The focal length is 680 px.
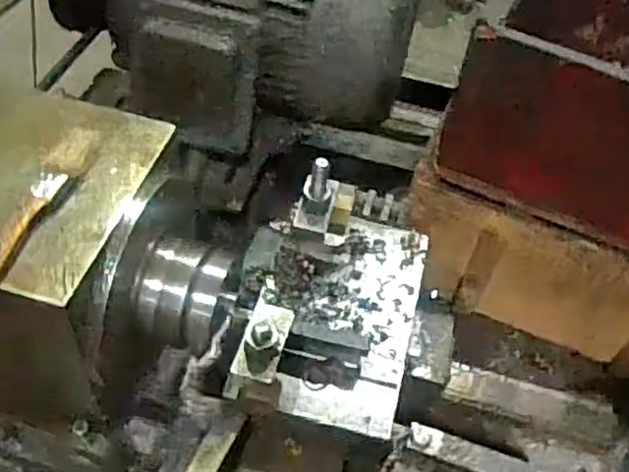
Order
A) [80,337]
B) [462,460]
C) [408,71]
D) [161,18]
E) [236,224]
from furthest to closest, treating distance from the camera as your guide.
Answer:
[408,71]
[236,224]
[161,18]
[462,460]
[80,337]

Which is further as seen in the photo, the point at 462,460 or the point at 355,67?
the point at 355,67

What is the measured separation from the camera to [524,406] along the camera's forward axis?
1.819 ft

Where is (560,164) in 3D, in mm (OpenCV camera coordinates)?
(204, -59, 564)

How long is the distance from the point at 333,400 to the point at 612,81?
0.31 meters

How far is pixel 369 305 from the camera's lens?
50.1 centimetres

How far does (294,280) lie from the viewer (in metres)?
0.50

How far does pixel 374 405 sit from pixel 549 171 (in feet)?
0.85

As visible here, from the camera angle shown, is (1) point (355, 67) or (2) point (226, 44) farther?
(1) point (355, 67)

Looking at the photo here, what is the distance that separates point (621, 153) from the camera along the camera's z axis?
1.768ft

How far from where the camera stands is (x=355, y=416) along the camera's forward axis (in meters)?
0.44

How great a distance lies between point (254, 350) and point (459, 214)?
30.9 cm

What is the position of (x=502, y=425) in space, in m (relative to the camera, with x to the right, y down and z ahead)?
(0.153, 0.154, 0.555)

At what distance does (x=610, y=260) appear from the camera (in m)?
0.61

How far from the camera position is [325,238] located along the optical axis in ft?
1.66

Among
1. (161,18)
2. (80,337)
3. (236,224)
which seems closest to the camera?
(80,337)

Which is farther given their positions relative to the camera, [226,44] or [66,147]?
[226,44]

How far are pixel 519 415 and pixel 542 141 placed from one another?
0.733 feet

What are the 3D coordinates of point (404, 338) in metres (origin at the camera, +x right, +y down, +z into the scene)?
(0.064, 0.074, 0.487)

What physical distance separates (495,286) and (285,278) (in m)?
0.28

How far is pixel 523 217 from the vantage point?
61.7cm

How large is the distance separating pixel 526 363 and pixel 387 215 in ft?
0.80

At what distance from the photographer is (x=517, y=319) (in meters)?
0.71
